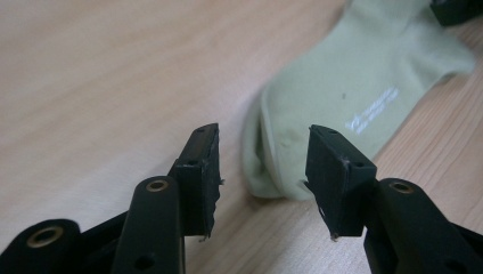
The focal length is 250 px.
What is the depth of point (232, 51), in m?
0.183
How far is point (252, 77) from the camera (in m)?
0.174
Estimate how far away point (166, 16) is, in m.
0.194
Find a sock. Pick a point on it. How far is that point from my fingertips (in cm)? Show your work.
Where the fingertips would meet: at (262, 153), depth: about 11.4 cm
Sock: at (352, 73), depth: about 17.6 cm
Forward = object depth - fingertip depth = 17.6 - 11.4 = 6.2 cm
Right of the fingertips: about 7.0 cm
Down from the fingertips: about -5.3 cm
Straight-line distance = sqrt(forward^2 + right^2 + down^2) = sqrt(6.2^2 + 7.0^2 + (-5.3)^2) = 10.7 cm
